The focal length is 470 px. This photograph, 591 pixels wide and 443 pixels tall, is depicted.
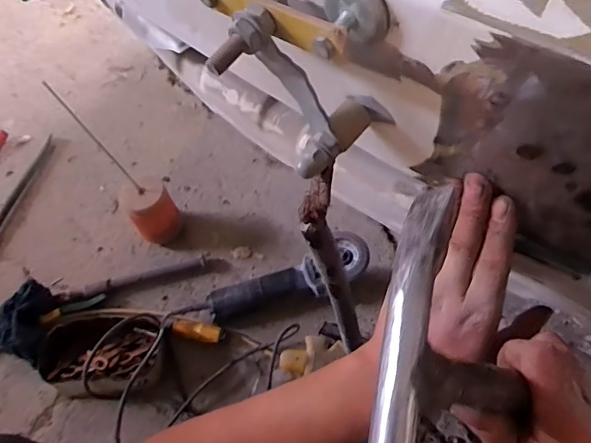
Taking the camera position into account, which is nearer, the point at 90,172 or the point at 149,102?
the point at 90,172

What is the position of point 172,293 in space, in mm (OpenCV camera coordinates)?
(-228, 134, 869)

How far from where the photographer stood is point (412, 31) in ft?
0.697

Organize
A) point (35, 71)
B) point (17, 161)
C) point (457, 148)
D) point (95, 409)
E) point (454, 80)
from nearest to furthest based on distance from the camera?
point (454, 80) < point (457, 148) < point (95, 409) < point (17, 161) < point (35, 71)

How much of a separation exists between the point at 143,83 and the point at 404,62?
1.055 metres

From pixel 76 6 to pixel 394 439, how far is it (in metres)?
1.492

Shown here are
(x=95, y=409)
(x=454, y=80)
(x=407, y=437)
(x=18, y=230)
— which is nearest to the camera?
(x=407, y=437)

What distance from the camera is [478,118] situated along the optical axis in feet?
0.756

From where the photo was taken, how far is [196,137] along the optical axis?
1.060 m

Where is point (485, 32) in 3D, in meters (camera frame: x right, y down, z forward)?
(0.077, -0.077, 0.190)

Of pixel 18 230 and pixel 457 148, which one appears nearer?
pixel 457 148

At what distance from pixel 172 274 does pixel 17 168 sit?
458 millimetres

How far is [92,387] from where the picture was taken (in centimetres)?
76.2

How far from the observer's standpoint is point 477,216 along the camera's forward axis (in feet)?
0.907

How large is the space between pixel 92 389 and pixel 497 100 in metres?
0.766

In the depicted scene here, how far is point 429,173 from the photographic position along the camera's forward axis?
0.303 m

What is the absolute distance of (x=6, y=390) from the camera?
0.782 m

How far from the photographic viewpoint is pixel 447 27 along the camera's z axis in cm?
19.9

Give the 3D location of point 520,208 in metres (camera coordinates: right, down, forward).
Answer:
(0.128, -0.007, 0.267)

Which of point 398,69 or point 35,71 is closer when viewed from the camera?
point 398,69

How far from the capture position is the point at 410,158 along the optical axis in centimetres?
30.1

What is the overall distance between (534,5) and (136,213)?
740 mm

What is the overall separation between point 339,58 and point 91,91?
1.084m
